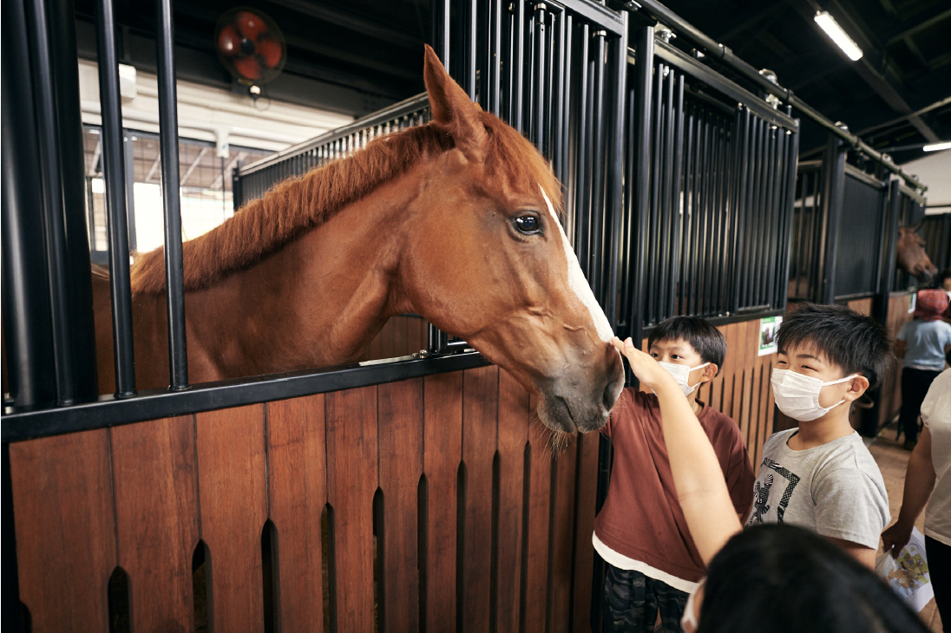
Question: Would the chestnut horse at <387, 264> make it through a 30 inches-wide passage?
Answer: yes

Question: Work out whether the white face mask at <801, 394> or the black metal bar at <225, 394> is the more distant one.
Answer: the white face mask

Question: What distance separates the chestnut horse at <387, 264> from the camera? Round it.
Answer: 41 inches

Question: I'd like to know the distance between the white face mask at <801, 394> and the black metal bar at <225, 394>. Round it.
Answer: 41 inches

